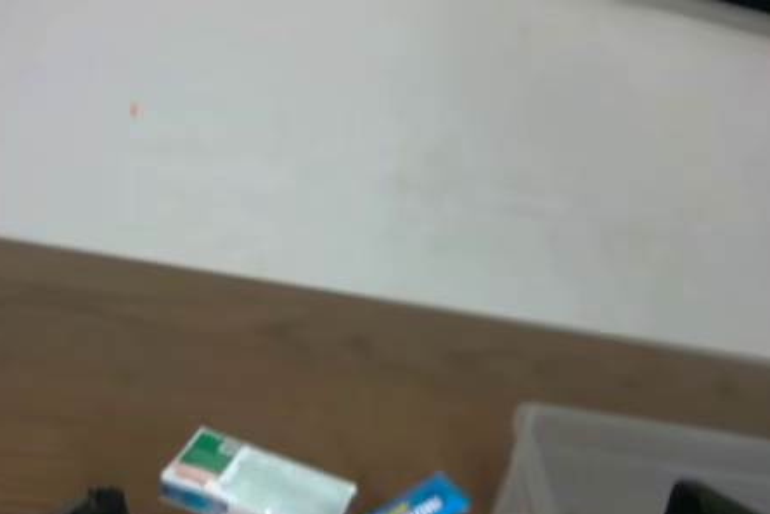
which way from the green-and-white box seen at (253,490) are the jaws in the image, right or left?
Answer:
right
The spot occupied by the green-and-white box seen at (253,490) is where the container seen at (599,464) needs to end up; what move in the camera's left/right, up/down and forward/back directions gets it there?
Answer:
238 mm left, 8 mm down, 31 mm back
